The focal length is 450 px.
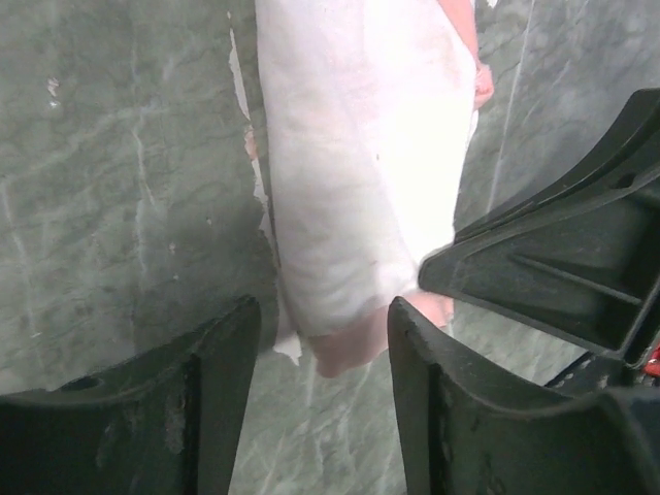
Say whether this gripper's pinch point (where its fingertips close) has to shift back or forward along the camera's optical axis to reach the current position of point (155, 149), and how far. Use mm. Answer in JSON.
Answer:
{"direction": "back", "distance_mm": 24}

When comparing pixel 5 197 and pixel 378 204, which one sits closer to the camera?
pixel 5 197

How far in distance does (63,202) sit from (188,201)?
0.032 meters

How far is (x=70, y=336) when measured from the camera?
0.407 ft

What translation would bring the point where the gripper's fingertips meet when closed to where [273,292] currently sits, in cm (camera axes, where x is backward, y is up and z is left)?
(-0.8, 0.3, 1.6)

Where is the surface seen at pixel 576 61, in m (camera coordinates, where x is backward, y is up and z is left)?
(-0.224, 0.095, -0.127)

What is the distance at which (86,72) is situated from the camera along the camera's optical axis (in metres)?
0.112

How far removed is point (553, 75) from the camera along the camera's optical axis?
21.6 cm

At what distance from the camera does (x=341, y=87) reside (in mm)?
136

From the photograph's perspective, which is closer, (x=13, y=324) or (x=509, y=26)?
(x=13, y=324)

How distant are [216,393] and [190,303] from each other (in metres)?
0.060

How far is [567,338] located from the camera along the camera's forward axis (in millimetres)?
174

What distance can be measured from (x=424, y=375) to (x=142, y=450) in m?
0.048

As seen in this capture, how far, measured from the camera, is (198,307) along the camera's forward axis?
143 millimetres

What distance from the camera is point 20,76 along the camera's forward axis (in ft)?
0.345

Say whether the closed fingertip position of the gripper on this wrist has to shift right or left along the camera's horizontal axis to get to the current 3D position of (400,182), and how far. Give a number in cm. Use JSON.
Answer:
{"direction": "right", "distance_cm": 2.9}

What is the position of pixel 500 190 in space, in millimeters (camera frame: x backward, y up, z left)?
(-213, 28, -82)

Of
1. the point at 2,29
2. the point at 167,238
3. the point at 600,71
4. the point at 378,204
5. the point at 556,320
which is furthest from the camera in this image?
the point at 600,71

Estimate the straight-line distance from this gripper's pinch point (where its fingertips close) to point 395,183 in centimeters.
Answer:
4.9

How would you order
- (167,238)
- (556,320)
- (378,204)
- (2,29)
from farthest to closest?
1. (556,320)
2. (378,204)
3. (167,238)
4. (2,29)

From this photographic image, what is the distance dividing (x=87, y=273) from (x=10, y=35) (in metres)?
0.060

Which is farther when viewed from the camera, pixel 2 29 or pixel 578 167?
pixel 578 167

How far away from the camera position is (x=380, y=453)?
209 mm

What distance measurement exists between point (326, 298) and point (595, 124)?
197mm

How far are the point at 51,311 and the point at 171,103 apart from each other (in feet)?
0.215

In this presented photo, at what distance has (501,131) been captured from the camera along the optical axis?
20.4 centimetres

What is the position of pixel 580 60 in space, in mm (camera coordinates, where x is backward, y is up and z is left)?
(-226, 96, -129)
